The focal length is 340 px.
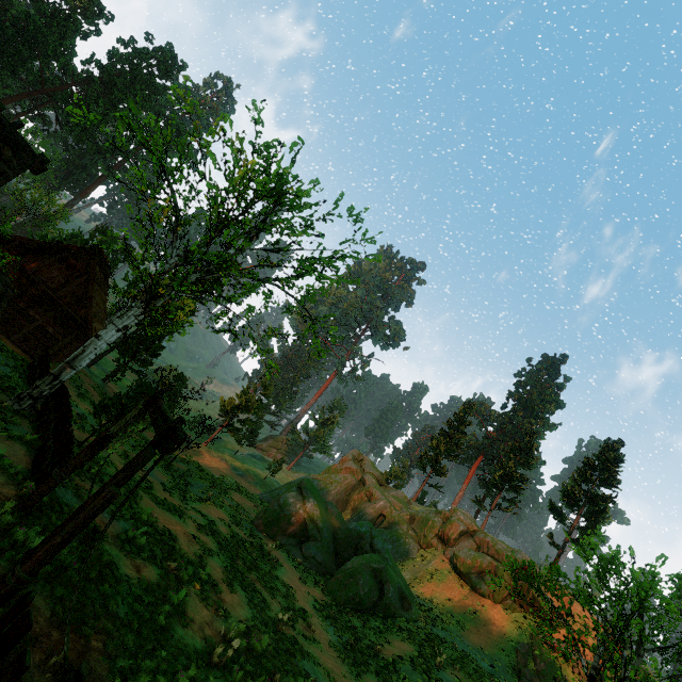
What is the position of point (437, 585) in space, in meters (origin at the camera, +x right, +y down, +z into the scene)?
(7.94, 20.14, 28.08)

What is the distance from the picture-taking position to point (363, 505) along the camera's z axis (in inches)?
1474

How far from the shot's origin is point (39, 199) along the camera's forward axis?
162 ft

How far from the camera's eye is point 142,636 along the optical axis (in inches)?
286

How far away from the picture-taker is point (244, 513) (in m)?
27.6

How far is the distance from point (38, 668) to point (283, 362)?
71.7 meters

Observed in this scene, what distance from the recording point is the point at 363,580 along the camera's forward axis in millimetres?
22141

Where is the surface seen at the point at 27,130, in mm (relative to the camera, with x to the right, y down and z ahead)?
(-48086, -32248, 52250)

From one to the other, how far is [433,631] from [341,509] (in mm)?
16794

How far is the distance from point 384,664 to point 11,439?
18.5 metres

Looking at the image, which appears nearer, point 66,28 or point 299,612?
point 299,612

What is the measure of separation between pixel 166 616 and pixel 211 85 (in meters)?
90.7

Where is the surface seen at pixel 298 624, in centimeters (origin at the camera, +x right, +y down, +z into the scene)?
(-188, 1265, 1520)

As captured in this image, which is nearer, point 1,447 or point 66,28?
point 1,447

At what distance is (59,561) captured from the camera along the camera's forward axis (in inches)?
286

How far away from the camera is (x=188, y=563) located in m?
12.1

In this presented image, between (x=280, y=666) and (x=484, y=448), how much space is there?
188 ft

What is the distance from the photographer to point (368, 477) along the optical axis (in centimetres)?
4150

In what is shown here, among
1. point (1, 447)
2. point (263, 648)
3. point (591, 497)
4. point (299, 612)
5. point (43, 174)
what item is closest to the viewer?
point (1, 447)

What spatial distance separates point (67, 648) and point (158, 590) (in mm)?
4438

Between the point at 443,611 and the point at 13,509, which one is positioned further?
the point at 443,611

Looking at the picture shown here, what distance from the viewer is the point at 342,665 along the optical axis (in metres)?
14.3

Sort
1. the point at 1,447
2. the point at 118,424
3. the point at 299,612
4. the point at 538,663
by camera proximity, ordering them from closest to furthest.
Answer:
1. the point at 118,424
2. the point at 1,447
3. the point at 299,612
4. the point at 538,663
